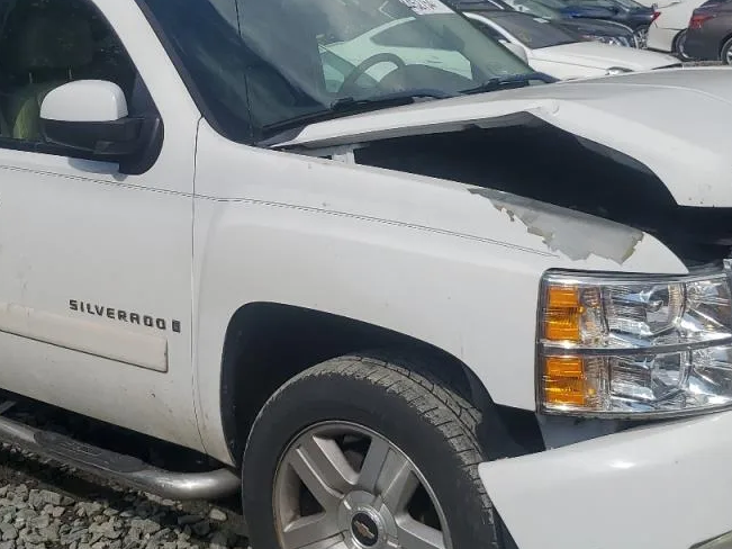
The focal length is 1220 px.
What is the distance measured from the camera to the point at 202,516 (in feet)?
14.1

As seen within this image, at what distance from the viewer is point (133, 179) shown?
11.7 ft

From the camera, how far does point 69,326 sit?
3.77 m

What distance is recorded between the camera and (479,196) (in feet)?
9.58

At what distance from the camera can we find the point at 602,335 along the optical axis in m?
2.73

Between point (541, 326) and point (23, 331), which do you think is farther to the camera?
point (23, 331)

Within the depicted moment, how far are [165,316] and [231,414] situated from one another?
0.34 m

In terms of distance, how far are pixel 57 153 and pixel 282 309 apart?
3.38 ft

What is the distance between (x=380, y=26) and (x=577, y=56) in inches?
304

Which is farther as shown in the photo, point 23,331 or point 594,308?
point 23,331

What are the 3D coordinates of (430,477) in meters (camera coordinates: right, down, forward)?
(0.15, 0.49, 2.94)

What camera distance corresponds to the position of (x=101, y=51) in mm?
3871

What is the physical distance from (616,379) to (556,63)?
9.10 m

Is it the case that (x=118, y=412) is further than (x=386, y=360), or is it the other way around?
(x=118, y=412)

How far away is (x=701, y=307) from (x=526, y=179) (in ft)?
2.14

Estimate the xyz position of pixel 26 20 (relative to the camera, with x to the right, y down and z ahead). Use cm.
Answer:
(-115, -86, 408)

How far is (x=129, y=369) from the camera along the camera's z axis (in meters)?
3.66

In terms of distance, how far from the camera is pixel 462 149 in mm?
3263

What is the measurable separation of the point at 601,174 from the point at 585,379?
65 cm

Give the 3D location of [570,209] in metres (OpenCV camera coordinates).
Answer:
(0.50, -0.16, 3.00)

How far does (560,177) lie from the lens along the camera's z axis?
3218 mm
